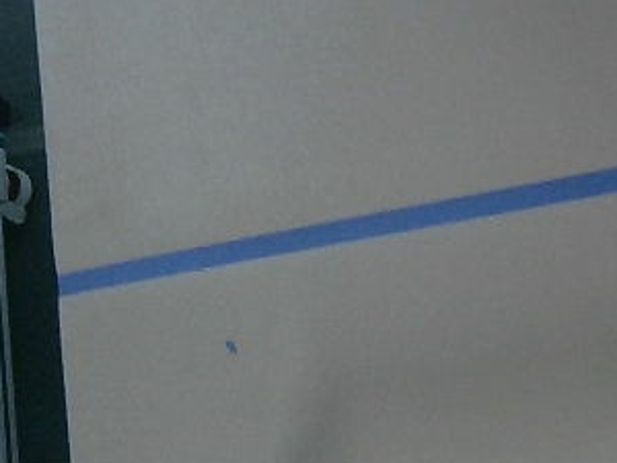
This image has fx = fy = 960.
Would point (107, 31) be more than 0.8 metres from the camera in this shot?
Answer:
No.
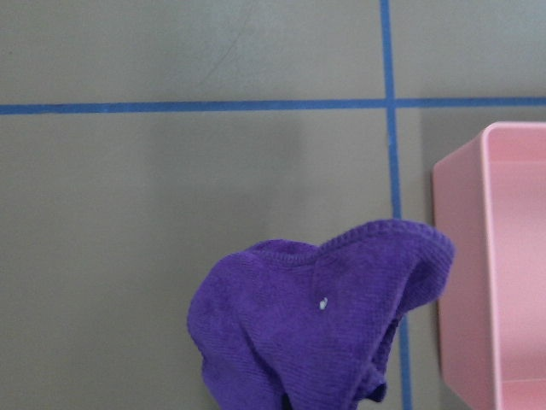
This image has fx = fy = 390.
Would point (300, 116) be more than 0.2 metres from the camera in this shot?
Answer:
Yes.
